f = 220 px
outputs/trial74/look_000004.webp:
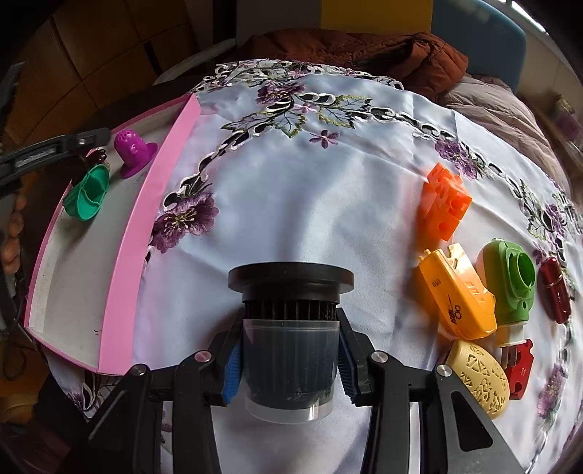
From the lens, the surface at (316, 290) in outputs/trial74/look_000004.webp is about 83 millimetres away.
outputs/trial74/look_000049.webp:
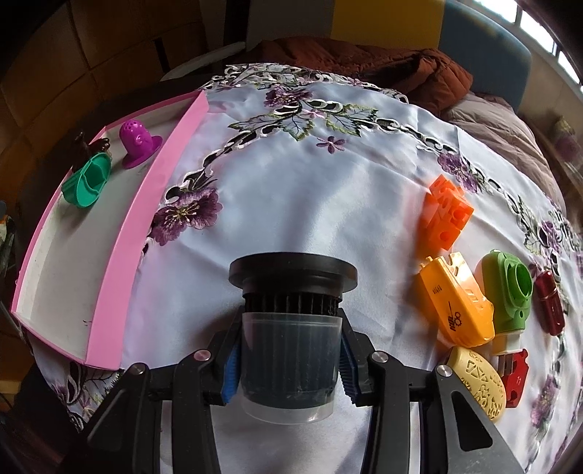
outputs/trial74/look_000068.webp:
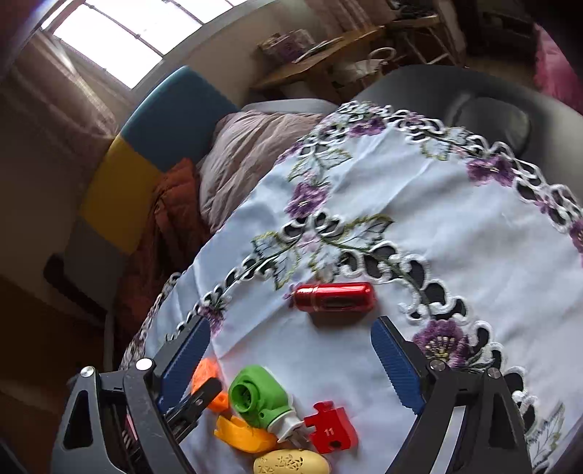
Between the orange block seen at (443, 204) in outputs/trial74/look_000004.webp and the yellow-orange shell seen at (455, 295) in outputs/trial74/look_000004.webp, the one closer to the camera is the yellow-orange shell.
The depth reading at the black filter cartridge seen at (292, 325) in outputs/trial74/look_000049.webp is 78 millimetres.
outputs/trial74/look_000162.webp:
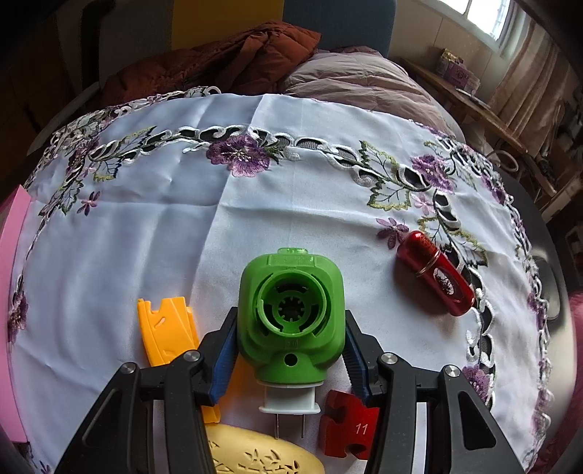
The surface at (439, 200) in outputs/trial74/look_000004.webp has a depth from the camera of 126 millimetres.
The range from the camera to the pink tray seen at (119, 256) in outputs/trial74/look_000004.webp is 110 millimetres.
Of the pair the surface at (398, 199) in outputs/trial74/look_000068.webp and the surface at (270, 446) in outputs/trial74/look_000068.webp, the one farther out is the surface at (398, 199) in outputs/trial74/look_000068.webp.
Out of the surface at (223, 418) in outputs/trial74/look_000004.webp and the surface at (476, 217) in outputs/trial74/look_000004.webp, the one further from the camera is the surface at (476, 217) in outputs/trial74/look_000004.webp.
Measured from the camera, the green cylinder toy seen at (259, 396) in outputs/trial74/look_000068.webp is 157 millimetres away.
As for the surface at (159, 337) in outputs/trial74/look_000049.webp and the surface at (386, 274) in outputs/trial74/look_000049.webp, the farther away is the surface at (386, 274) in outputs/trial74/look_000049.webp.
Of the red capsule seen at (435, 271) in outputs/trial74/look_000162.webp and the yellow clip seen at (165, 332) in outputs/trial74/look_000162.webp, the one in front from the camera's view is the yellow clip.
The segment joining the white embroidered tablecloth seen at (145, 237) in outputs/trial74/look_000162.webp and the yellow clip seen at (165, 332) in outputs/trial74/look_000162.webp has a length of 78 millimetres.
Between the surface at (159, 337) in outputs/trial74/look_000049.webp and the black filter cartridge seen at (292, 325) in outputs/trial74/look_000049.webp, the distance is 88 millimetres.
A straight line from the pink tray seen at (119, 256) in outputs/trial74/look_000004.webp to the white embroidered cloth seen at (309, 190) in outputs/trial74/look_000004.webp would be 138 millimetres long.
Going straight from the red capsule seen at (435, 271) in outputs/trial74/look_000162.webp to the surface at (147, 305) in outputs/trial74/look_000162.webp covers 171 millimetres.
